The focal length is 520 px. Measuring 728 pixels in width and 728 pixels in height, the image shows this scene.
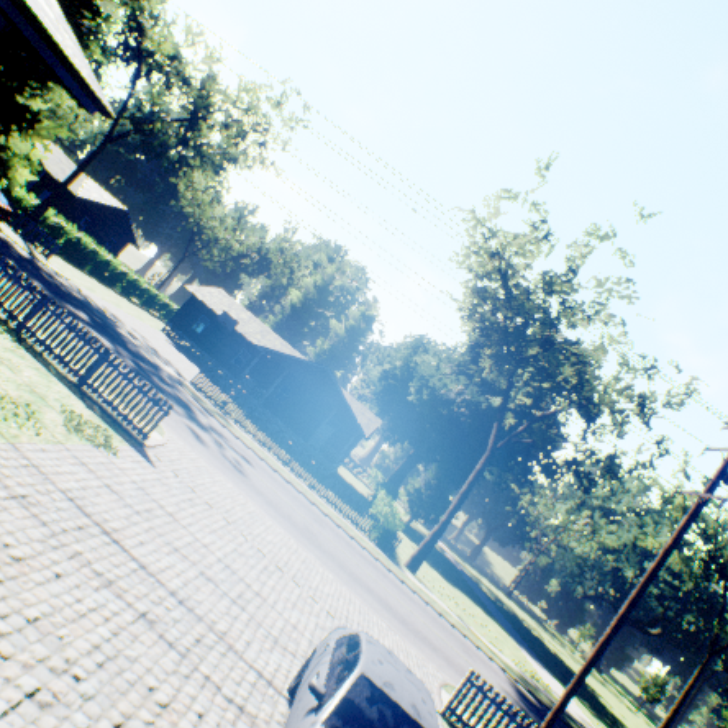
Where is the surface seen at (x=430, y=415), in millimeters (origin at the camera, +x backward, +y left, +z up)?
(-51590, -6478, -4987)

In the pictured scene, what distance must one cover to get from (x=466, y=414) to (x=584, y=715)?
2653 centimetres

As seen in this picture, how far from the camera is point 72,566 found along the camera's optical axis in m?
7.15

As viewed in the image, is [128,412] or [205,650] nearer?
[205,650]

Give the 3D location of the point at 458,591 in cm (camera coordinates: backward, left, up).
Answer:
(-3966, -700, -1684)

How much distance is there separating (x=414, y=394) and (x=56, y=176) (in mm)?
36999

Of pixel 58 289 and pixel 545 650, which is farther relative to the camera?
pixel 545 650

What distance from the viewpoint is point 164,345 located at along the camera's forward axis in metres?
39.3

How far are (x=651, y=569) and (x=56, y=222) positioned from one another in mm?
42437

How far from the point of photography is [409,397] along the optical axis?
55175 millimetres

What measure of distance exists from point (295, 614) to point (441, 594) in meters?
22.2

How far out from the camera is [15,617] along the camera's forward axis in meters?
5.62

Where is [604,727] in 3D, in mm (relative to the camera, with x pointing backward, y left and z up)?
(-32994, -14677, -22164)

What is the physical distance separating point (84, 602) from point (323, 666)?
10.9 ft

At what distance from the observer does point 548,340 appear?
31.3 meters

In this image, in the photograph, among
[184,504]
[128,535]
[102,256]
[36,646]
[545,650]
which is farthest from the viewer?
[545,650]

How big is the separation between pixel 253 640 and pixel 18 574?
4.29m

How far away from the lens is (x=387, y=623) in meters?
16.5

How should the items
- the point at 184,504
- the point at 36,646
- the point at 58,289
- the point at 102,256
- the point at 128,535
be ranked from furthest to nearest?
the point at 102,256 > the point at 58,289 > the point at 184,504 > the point at 128,535 > the point at 36,646

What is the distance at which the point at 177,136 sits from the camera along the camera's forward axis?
34132 millimetres

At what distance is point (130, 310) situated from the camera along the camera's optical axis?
43.0 meters

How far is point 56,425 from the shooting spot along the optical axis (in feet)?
35.8

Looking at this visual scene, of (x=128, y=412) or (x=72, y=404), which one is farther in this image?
(x=128, y=412)
